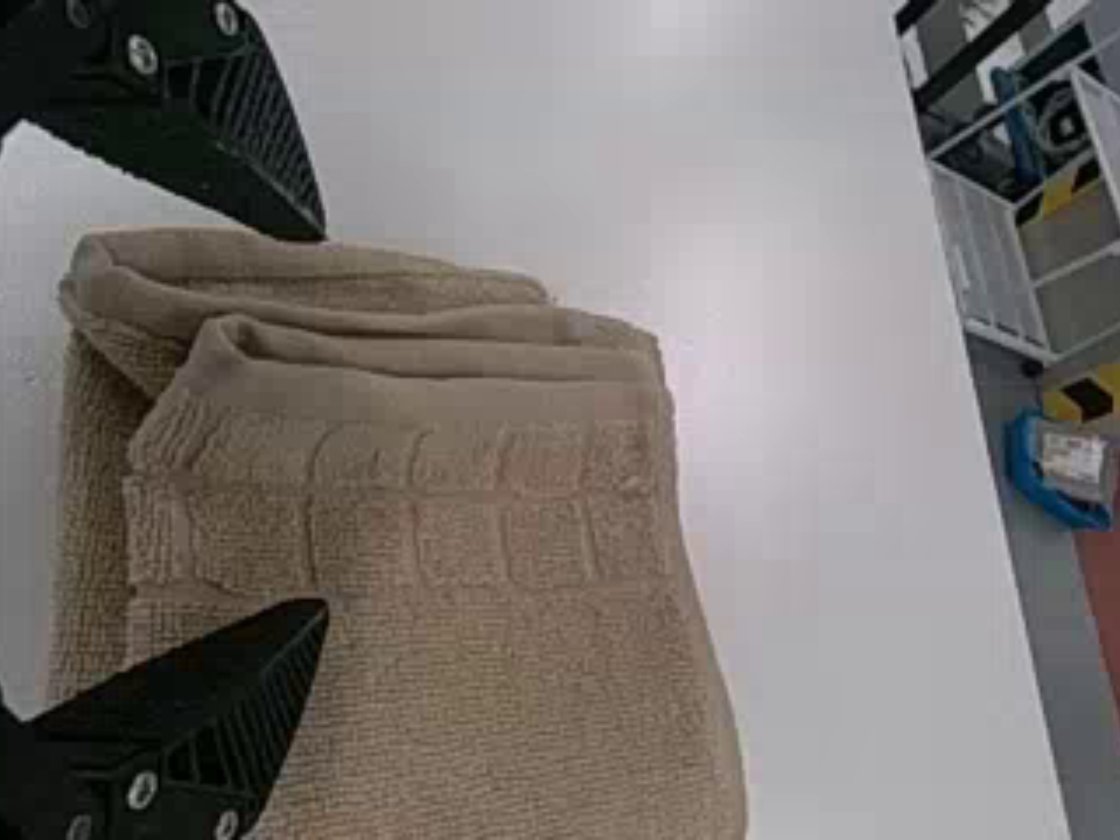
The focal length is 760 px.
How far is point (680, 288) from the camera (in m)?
0.38
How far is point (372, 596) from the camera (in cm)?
23.3
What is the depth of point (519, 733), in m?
0.24
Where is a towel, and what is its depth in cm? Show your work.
Position in the image: (516, 645)
Endpoints: (64, 533), (680, 533)
Size in the image = 680 - 64 = 616 px
Actual size ≈ 19.8 cm
Depth = focal length · actual size / size in the image = 760 · 19.8 / 616 = 24.4 cm
